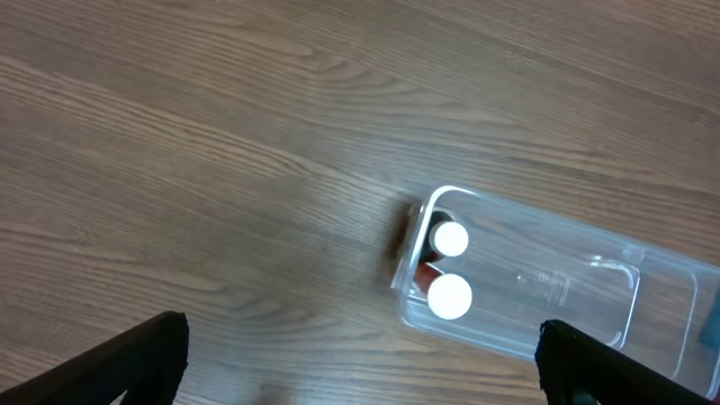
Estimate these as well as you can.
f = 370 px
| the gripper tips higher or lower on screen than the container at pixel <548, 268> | Lower. |
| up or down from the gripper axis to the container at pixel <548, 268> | Down. |
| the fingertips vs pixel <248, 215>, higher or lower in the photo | Lower. |
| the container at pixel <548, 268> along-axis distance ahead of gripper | 289 millimeters. |
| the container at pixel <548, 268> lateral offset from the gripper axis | 223 millimeters to the right. |
